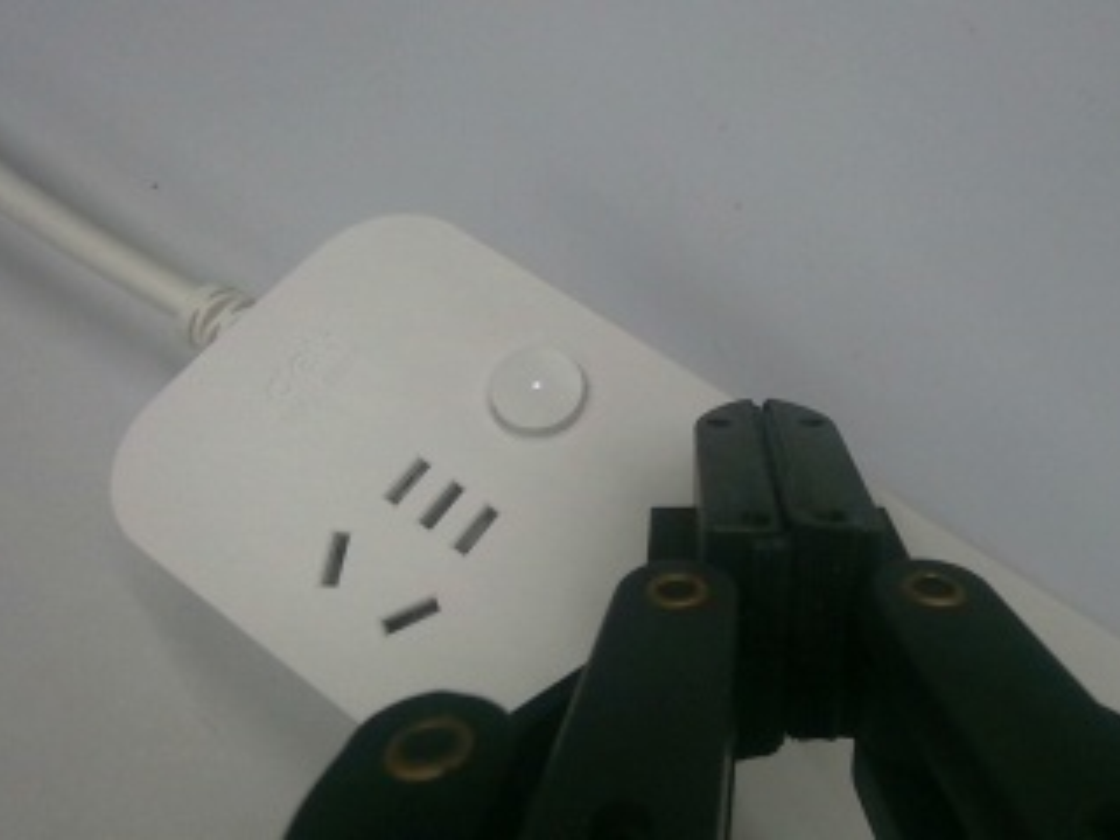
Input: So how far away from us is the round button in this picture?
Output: 0.114 m
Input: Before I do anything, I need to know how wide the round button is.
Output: 0.015 m
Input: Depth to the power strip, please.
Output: 0.107 m
